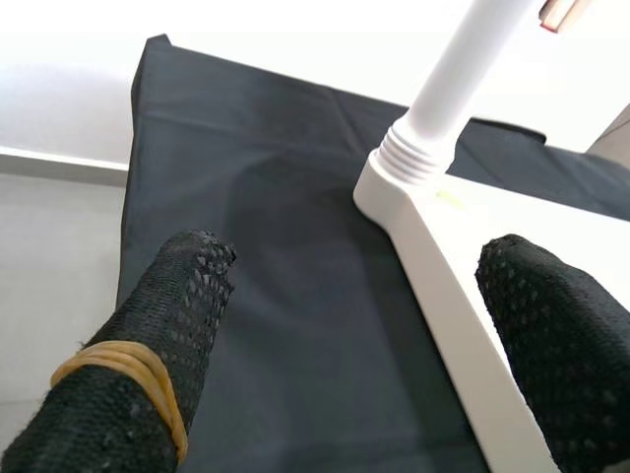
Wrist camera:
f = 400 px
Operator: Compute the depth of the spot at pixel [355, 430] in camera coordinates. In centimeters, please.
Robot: 16.1 cm
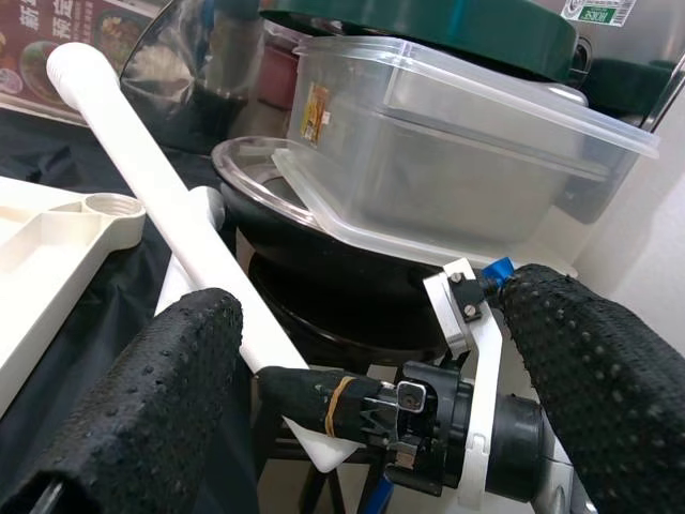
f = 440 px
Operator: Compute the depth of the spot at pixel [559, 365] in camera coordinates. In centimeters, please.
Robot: 8.0 cm
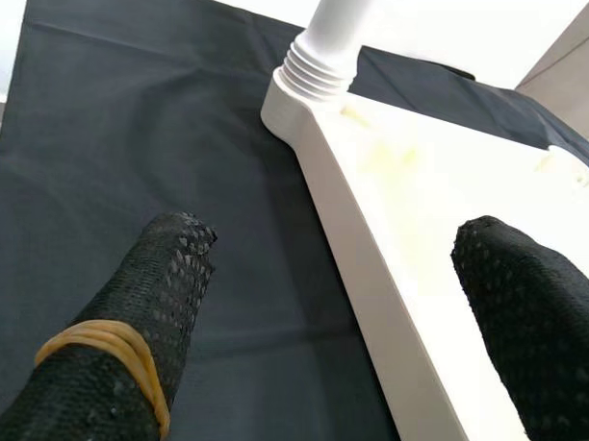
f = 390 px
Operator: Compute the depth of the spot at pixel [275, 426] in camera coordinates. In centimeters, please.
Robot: 15.4 cm
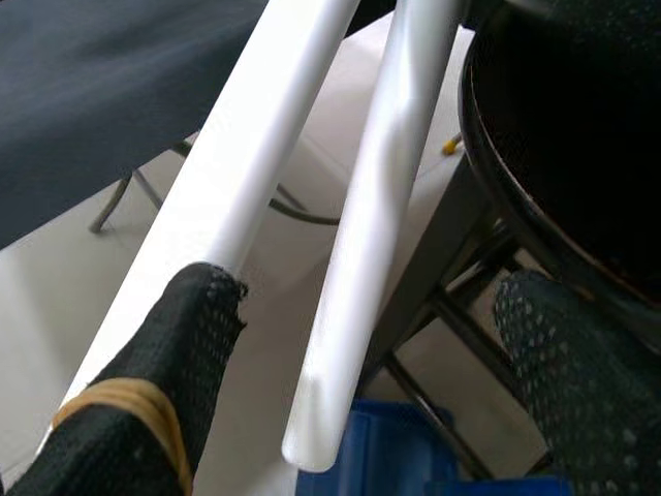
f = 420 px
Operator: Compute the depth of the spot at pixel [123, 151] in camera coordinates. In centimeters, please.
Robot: 19.2 cm
